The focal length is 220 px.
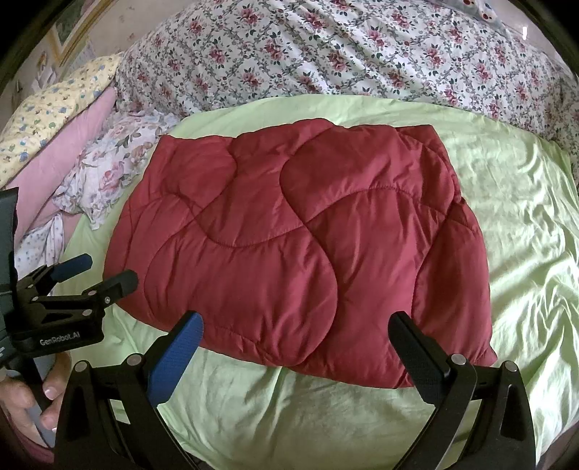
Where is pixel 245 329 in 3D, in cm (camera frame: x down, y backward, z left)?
(6.6, -16.8, 3.9)

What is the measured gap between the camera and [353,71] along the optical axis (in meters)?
0.378

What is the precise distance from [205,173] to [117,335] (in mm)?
300

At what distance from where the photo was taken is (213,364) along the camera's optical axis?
23.5cm

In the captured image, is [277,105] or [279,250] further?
[277,105]

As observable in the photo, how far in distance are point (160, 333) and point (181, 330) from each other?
247mm

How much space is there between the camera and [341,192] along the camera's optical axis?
197 mm

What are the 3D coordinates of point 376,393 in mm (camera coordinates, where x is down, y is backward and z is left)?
(142, -172, -80)

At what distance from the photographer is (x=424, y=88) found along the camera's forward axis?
35.3cm

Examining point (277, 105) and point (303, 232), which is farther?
point (277, 105)

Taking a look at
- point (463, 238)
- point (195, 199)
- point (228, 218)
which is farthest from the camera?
point (195, 199)

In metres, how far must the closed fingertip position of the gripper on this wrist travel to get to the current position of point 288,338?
0.045

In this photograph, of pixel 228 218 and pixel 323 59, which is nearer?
pixel 228 218

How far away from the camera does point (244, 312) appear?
171mm

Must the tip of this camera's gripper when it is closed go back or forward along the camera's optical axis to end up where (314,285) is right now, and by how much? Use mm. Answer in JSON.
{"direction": "forward", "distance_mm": 39}

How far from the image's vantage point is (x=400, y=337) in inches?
3.44

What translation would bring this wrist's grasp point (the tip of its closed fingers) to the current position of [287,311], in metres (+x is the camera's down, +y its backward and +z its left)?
(0.012, -0.035, 0.006)

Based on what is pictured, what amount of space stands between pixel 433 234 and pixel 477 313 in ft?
0.267

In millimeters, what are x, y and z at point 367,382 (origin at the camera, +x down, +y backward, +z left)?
(107, -146, -59)

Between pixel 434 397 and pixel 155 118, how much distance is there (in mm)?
851

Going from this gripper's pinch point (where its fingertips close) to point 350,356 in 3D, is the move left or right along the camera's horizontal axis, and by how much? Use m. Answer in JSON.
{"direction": "right", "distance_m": 0.040}

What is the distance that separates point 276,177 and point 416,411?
28.3 centimetres

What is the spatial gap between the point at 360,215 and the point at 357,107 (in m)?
0.387

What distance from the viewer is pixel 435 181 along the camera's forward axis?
0.193m

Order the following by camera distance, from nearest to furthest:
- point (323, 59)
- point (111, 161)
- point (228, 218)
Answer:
point (228, 218) < point (323, 59) < point (111, 161)

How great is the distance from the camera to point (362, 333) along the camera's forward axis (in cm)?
14.7

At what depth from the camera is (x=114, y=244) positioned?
0.253 metres
